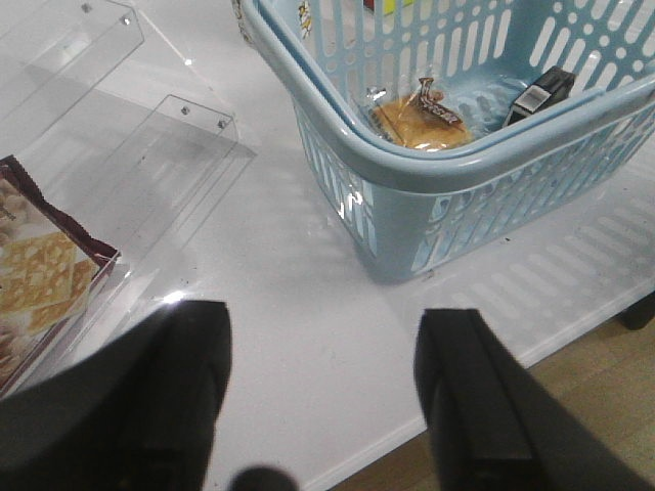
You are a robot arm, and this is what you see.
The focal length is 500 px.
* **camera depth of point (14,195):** 341 mm
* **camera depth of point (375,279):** 421 mm
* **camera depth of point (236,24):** 626 mm
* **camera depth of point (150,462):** 74 mm
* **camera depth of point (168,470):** 74 mm
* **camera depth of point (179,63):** 588 mm
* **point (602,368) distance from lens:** 1135 mm
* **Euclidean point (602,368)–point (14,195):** 1197 mm
